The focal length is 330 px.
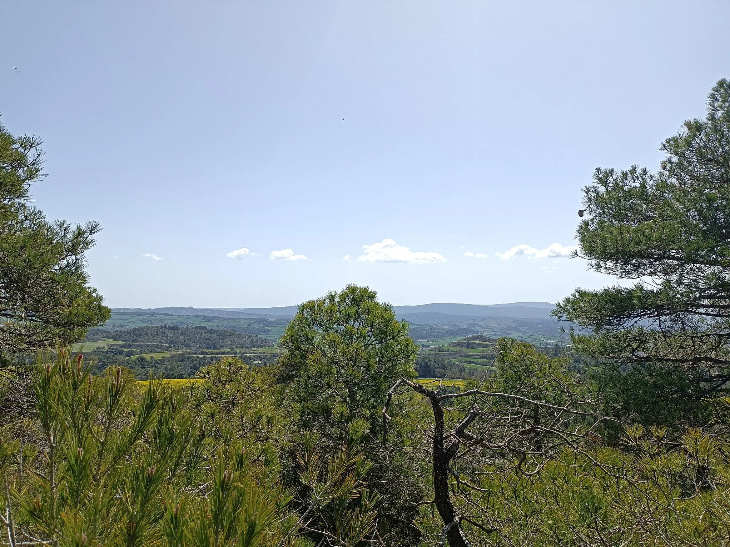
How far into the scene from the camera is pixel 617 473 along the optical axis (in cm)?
228

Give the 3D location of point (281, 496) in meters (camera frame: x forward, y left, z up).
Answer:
(1.54, 0.39, -1.04)

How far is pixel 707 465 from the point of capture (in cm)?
183

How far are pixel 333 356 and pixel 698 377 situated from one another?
6.61 m

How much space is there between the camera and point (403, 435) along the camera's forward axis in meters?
5.47

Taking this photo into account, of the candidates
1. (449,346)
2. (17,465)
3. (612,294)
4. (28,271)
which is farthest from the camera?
(449,346)

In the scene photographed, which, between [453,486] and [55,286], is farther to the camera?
[55,286]

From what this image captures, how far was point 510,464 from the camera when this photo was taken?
260 centimetres

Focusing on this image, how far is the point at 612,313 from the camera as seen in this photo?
659cm

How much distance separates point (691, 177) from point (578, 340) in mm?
4181

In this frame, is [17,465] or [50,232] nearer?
[17,465]

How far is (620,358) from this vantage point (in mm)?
6678

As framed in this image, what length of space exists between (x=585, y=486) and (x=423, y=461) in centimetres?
329

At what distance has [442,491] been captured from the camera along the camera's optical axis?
178 cm

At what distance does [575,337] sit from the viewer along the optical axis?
7158 millimetres

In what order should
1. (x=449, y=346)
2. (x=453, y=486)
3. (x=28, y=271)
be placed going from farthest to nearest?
(x=449, y=346) > (x=28, y=271) > (x=453, y=486)

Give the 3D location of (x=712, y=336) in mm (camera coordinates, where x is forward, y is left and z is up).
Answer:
(6531, -6870, -1249)

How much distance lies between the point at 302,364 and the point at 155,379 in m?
5.79

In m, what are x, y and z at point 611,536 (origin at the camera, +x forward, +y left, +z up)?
(1.83, -1.37, -1.46)

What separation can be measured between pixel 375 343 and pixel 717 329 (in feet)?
22.1

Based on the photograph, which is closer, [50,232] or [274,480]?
[274,480]

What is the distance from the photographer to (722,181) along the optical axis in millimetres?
6637

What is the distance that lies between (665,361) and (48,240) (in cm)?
1168
